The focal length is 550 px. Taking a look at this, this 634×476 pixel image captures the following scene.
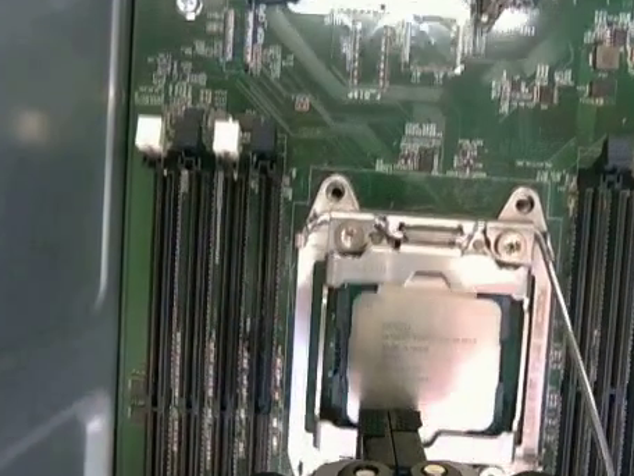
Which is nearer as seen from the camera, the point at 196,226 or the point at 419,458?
the point at 419,458

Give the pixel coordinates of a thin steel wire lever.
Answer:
[587,389]

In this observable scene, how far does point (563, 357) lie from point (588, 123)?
0.229 feet

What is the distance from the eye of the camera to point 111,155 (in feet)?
0.530

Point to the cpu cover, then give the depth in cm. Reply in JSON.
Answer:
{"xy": [307, 354], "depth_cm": 16.5}

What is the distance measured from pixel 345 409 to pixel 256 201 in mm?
66

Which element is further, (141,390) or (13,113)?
(141,390)

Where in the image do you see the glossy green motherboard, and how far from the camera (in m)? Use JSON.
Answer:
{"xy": [376, 60], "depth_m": 0.160}

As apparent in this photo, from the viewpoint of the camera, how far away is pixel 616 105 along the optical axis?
15.5cm

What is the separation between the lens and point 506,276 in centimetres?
15.5

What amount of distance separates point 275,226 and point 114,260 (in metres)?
0.048

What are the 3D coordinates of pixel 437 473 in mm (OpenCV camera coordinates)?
(25, 49, 113)

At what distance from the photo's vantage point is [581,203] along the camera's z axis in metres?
0.156

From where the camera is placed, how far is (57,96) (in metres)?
0.134

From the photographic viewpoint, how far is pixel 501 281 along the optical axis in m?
0.155

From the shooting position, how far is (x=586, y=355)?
160 millimetres

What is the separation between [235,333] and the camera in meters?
0.167

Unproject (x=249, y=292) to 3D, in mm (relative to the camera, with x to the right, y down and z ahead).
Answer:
(-20, 16, 166)

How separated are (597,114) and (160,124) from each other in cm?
12.4
